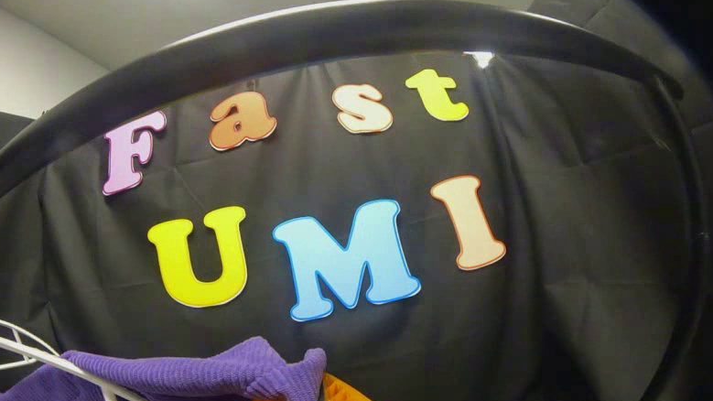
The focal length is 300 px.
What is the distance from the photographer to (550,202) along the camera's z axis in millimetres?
757

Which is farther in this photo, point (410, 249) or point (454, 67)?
point (454, 67)

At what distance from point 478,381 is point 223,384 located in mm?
894

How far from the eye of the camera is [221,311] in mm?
703

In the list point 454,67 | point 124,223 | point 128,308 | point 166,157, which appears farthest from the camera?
point 454,67

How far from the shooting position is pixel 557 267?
0.696 meters

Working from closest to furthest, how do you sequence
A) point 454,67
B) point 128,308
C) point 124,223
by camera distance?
1. point 128,308
2. point 124,223
3. point 454,67

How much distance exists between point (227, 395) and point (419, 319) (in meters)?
0.716

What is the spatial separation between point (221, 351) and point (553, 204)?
1.089m

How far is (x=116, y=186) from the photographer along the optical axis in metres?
0.791

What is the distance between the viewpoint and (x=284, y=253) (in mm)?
776

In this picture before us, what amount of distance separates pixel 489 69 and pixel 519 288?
0.929m

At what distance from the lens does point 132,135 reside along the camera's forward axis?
0.859 m

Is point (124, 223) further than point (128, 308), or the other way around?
point (124, 223)

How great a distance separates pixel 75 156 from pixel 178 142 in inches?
20.25

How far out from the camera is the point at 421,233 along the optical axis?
815 mm

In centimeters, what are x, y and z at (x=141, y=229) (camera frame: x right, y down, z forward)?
(-69.5, 8.5, 76.1)

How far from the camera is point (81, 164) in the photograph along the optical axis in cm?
77.4

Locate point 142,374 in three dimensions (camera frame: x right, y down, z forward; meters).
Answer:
(-0.097, 0.090, 0.085)

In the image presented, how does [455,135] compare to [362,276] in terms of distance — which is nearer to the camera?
[362,276]

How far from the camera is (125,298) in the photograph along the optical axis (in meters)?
0.662

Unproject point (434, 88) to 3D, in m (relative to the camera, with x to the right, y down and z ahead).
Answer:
(0.310, -0.492, 1.031)

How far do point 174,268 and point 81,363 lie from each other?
786 millimetres
